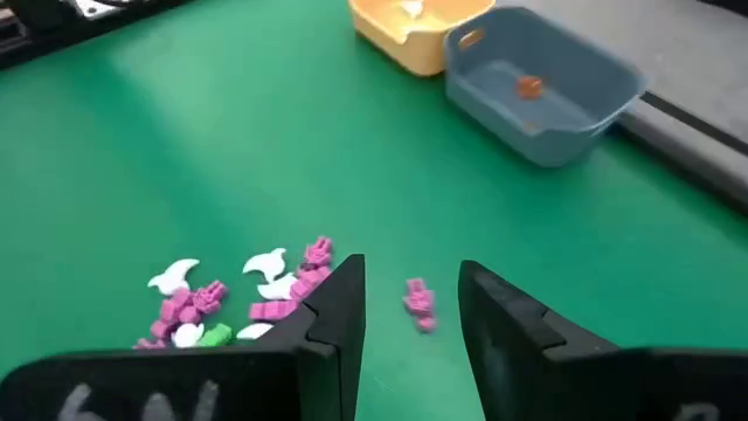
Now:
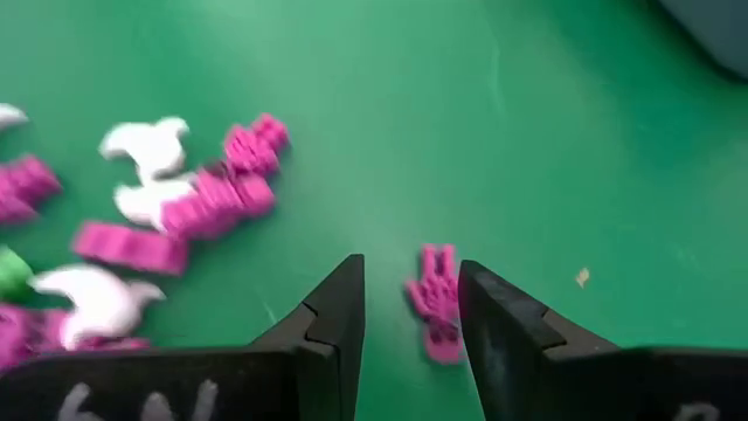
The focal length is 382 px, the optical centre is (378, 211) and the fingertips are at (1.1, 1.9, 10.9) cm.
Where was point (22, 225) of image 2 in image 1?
[218, 311]
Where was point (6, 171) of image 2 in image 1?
[205, 288]
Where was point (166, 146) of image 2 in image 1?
[277, 262]
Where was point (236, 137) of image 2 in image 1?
[310, 250]
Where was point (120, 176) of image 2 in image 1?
[257, 281]
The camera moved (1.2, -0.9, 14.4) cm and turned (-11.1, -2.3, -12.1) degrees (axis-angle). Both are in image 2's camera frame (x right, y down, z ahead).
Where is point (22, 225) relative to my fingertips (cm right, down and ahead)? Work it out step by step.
Match in image 1: (218, 311)
Lens distortion: small
Without the rotation = (218, 311) rotated by (11.1, 2.3, 12.1) degrees = (230, 202)
Disparity in x = 230 - 22 = 208 px
Pixels from centre = 230 - 378 = -148 px
Depth = (focal length * move right - pixels from centre * move ahead) / disparity = (382 * 1.2 - (-148) * 14.4) / 208 = (458.4 - (-2131.2)) / 208 = 2589.6 / 208 = 12.4 cm
Right of the camera ≈ -11.7 cm
Down from the camera ≈ 0.5 cm
Offset = (right, down, depth) - fingertips = (-11.7, 0.5, 12.4) - (1.1, 1.9, 10.9) = (-12.8, -1.4, 1.5) cm
Between the fingers? no
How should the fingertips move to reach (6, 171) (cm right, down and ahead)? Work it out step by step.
Match in image 1: (205, 288)
Lens distortion: small
Without the rotation = (205, 288) rotated by (11.1, 2.3, 12.1) degrees = (221, 178)
Disparity in x = 221 - 6 = 215 px
Pixels from centre = 221 - 378 = -157 px
Depth = (focal length * move right - pixels from centre * move ahead) / disparity = (382 * 1.2 - (-157) * 14.4) / 215 = (458.4 - (-2260.8)) / 215 = 2719.2 / 215 = 12.6 cm
Right of the camera = (x - centre x) * depth / focal length = (6 - 378) * 12.6 / 382 = -12.3 cm
Down from the camera = (y - centre y) * depth / focal length = (171 - 211) * 12.6 / 382 = -1.3 cm
Offset = (right, down, depth) - fingertips = (-12.3, -1.3, 12.6) - (1.1, 1.9, 10.9) = (-13.4, -3.2, 1.7) cm
Between the fingers? no
